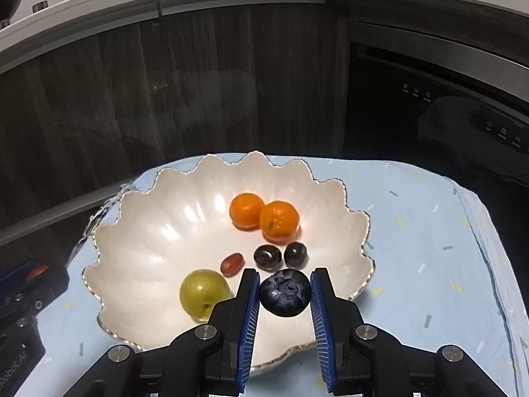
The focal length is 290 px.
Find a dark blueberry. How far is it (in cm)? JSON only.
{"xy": [286, 291], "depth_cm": 11.2}
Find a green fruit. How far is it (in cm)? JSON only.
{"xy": [205, 287], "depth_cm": 23.7}
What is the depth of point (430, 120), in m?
0.485
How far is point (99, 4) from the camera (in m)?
0.326
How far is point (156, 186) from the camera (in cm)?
34.7
